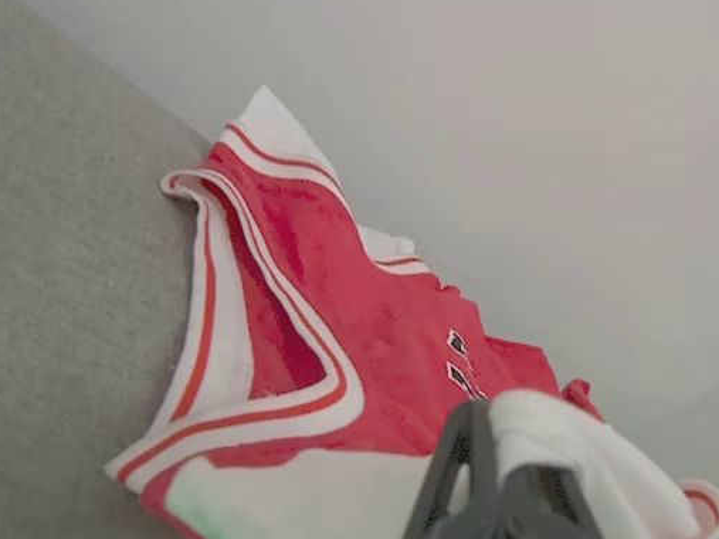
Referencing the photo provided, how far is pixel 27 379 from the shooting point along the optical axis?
0.206 m

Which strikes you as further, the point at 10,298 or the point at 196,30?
the point at 196,30

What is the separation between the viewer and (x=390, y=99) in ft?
1.807

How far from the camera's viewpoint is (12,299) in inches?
8.66

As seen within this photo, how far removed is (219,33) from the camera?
52.0 cm

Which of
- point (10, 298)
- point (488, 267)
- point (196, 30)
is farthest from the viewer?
point (488, 267)

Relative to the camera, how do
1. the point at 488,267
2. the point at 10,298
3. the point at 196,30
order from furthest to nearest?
the point at 488,267, the point at 196,30, the point at 10,298

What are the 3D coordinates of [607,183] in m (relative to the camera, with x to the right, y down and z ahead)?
(0.216, -0.077, 0.594)

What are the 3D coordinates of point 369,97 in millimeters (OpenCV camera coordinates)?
(9, -130, 549)

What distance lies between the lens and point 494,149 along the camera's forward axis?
1.888 ft

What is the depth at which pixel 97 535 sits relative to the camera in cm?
19.0

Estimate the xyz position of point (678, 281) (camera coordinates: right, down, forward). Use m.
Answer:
(0.317, 0.010, 0.660)

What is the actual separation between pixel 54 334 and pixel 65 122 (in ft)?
0.334

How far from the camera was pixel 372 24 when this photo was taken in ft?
1.681

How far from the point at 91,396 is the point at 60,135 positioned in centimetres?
11.2

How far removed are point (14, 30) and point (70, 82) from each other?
0.027 m

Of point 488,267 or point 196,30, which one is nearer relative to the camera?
point 196,30

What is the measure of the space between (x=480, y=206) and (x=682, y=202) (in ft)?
0.612

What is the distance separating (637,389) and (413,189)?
0.382 metres

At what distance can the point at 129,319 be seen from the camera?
0.802ft

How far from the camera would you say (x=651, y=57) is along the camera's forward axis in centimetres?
51.3

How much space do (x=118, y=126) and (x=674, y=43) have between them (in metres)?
0.400
